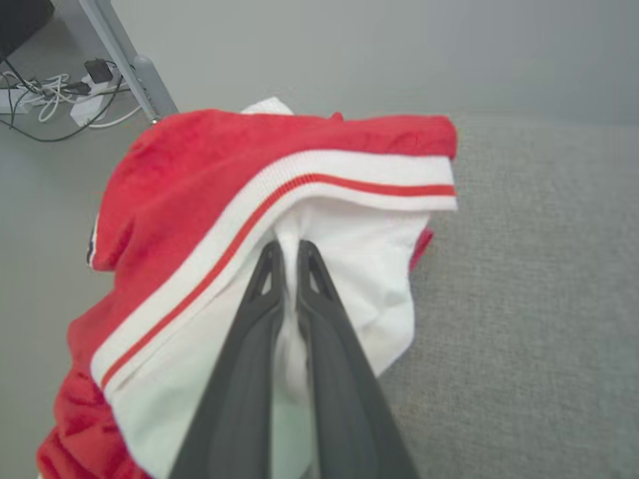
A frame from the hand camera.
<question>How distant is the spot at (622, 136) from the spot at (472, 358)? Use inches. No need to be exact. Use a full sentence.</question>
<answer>Measured in 3D, the distance from the spot at (472, 358) to the spot at (622, 136) is 7 inches.</answer>
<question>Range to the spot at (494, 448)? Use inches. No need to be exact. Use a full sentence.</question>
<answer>The estimated depth of the spot at (494, 448) from the camera is 5 inches.</answer>
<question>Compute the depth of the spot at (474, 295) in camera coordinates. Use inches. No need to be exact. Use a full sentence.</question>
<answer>From the viewpoint of this photo, the spot at (474, 295) is 6 inches away.</answer>
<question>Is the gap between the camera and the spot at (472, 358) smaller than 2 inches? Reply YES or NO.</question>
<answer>NO</answer>
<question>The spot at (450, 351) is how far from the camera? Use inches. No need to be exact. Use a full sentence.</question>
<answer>The estimated depth of the spot at (450, 351) from the camera is 6 inches.</answer>
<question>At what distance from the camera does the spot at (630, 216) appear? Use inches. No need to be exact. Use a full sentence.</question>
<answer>The depth at the spot at (630, 216) is 7 inches.</answer>
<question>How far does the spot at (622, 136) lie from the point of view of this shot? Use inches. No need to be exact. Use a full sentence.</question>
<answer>The spot at (622, 136) appears at a camera distance of 8 inches.</answer>
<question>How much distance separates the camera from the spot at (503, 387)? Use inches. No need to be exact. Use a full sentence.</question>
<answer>The range from the camera to the spot at (503, 387) is 6 inches.</answer>
